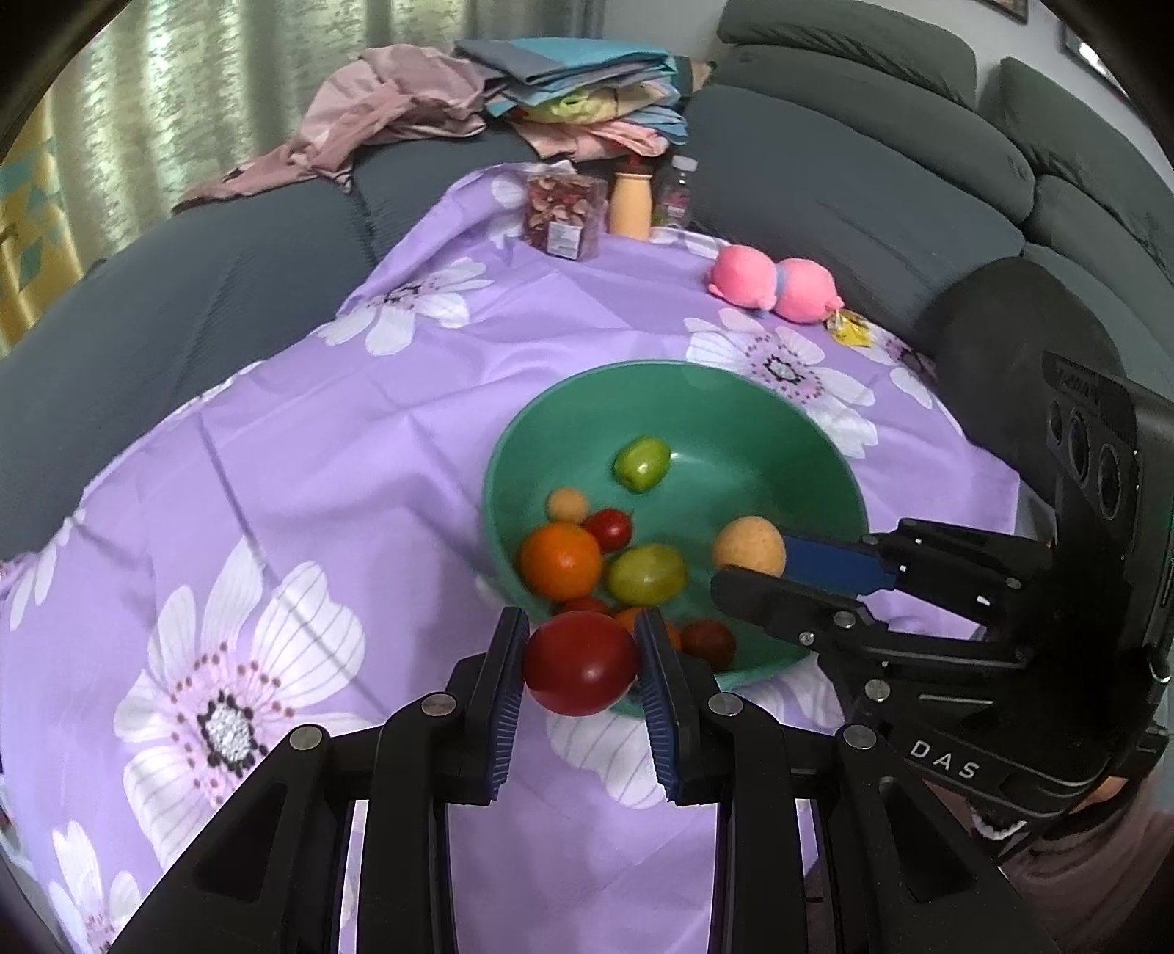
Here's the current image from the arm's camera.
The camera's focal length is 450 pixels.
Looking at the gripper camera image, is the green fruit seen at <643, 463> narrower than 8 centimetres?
yes
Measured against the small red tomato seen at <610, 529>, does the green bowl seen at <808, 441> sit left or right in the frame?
right
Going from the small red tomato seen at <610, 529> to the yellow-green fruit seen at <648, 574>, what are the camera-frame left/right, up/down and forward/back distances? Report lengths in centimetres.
1.9 centimetres to the right, then 2.3 centimetres down, then 2.6 centimetres back
